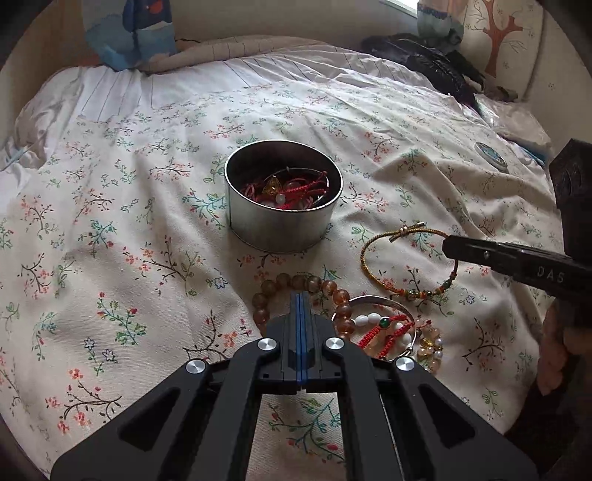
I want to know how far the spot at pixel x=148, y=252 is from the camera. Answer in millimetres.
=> 175 mm
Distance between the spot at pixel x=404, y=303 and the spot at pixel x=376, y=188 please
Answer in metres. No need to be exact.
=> 0.14 m
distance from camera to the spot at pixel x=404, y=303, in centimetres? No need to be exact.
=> 17 cm
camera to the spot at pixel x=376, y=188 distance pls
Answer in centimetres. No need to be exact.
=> 25 cm
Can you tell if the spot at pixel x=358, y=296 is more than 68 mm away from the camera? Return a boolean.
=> true
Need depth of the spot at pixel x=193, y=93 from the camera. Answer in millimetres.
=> 411 mm
